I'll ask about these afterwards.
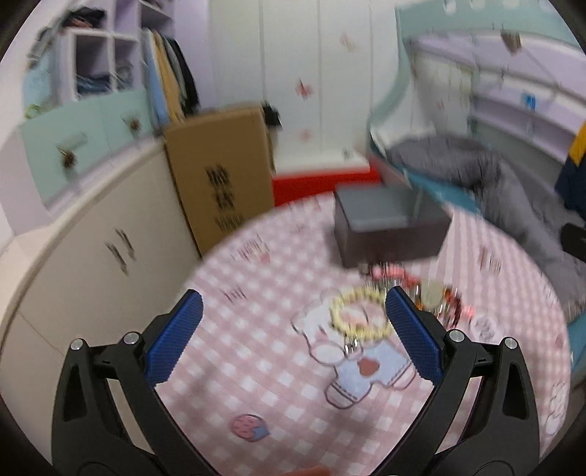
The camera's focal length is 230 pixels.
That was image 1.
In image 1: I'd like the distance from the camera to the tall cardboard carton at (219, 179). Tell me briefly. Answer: Approximately 0.965 m.
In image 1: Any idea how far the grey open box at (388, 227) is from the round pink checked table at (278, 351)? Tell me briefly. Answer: It's about 0.173 m.
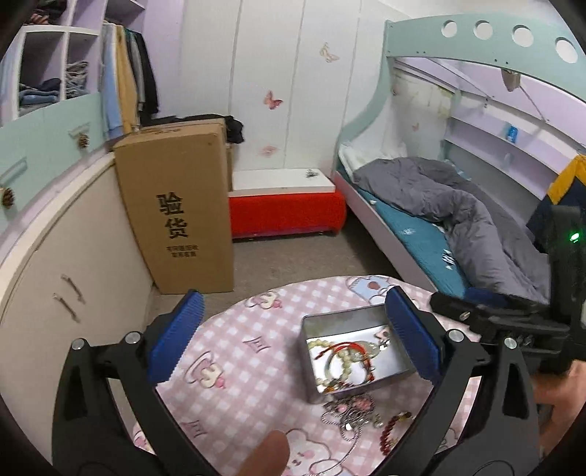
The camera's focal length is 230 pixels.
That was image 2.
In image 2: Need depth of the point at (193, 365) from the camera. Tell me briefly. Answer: That's 0.224 m.
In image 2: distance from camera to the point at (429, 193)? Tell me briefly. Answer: That's 1.101 m.
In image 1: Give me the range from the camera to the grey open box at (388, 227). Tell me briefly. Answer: Approximately 0.235 m.
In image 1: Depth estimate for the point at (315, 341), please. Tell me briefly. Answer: I'd estimate 0.199 m.
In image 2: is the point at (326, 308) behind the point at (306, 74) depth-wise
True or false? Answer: False.
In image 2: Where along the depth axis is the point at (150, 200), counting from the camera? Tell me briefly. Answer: The depth is 0.764 m.
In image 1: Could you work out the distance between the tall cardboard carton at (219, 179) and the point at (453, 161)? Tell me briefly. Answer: They're about 1.268 m apart.
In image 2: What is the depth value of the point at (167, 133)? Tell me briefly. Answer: Close to 0.685 m.
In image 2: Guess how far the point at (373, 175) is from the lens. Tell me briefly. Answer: It's roughly 1.331 m from the lens.
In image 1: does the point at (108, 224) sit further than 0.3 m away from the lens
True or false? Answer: True.
